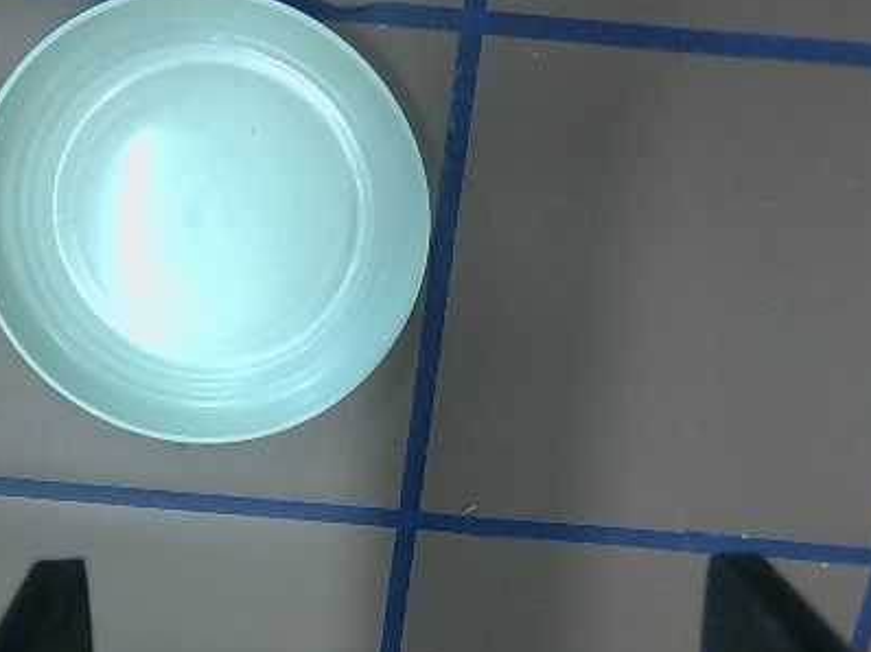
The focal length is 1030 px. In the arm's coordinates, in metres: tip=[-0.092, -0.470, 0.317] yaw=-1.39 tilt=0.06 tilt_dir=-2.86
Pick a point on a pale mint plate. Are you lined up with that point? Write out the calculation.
Pale mint plate: at (200, 202)
Going straight down, the gripper lands at: (357, 236)
Offset right in the picture ≈ -0.070 m
Offset up in the picture ≈ 0.016 m
Picture right, in the arm's axes = (cos(yaw), sin(yaw)) = (cos(-1.39), sin(-1.39)) = (0.180, -0.984)
Picture up, in the arm's axes = (-sin(yaw), cos(yaw)) = (0.984, 0.180)
Move = offset right × picture right + offset up × picture up = -0.070 × (0.180, -0.984) + 0.016 × (0.984, 0.180) = (0.003, 0.072) m
Target = tip + move = (-0.092, -0.470) + (0.003, 0.072) = (-0.089, -0.398) m
Distance to move = √(0.003² + 0.072²) = 0.072 m
Lined up (within 0.02 m)? 0.072 ≥ 0.02, so no
